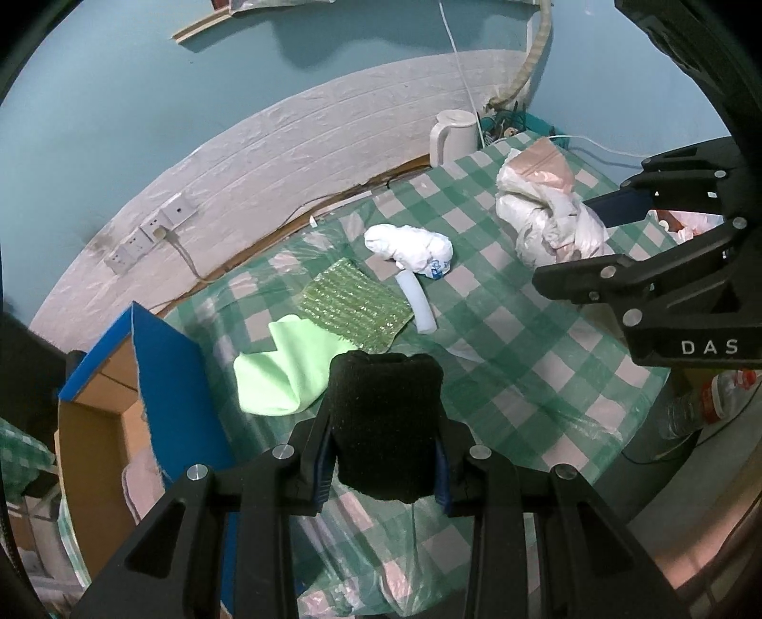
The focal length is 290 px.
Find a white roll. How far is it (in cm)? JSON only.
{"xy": [406, 278], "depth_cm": 29.3}
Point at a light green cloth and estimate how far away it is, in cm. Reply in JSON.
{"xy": [281, 381], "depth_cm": 24.5}
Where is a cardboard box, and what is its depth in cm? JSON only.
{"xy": [138, 390], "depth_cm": 16.4}
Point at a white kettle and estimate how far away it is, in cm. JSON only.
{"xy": [453, 138], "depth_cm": 69.7}
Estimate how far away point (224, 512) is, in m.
0.061
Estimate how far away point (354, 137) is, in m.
0.751
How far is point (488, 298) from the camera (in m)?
0.293
